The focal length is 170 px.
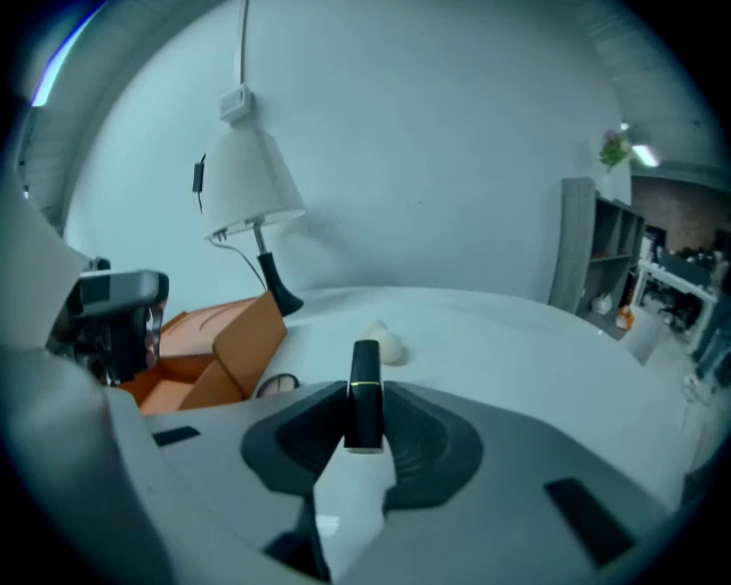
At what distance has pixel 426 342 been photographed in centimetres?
21.5

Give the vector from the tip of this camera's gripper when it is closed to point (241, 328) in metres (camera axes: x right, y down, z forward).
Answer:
(-0.147, -0.011, 0.076)

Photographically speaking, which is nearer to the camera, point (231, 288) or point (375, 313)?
point (375, 313)

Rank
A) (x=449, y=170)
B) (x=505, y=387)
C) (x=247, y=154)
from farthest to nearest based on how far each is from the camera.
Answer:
1. (x=449, y=170)
2. (x=247, y=154)
3. (x=505, y=387)

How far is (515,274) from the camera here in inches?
19.10

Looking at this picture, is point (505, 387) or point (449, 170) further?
point (449, 170)

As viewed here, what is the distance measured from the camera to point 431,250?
457 millimetres

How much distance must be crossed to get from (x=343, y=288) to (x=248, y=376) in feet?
1.011

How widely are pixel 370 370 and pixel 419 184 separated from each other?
452 mm

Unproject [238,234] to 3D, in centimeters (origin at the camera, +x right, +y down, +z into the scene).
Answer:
(-37.9, -17.4, 42.3)

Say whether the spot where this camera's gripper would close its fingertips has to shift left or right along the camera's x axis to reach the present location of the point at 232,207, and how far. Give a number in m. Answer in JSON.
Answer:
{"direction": "left", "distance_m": 0.200}

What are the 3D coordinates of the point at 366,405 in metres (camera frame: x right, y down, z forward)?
(-0.001, 0.070, 0.097)

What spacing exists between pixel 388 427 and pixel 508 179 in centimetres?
64.4

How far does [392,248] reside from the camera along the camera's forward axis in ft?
1.487

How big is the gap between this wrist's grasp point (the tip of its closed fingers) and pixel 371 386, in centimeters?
1.2

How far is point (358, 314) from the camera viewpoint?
1.009ft

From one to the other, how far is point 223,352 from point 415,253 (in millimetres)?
457

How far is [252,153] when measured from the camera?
205 mm

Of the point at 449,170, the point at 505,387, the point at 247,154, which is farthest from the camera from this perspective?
the point at 449,170

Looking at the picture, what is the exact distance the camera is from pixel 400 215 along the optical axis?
0.420 meters

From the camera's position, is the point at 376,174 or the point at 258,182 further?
the point at 376,174

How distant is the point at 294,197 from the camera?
26.8cm

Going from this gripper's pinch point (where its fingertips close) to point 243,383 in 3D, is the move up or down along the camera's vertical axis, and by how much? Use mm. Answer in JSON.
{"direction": "down", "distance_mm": 50}

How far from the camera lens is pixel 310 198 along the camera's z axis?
0.400 meters

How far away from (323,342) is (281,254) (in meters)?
0.327

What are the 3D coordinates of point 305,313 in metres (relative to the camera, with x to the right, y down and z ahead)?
(-0.129, 0.041, 0.349)

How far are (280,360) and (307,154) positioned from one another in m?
0.466
